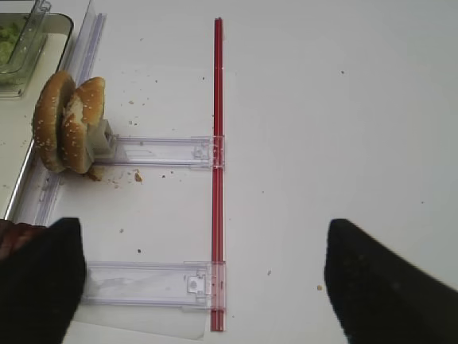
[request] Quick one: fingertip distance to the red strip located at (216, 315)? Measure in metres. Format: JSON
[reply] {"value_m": 0.222}
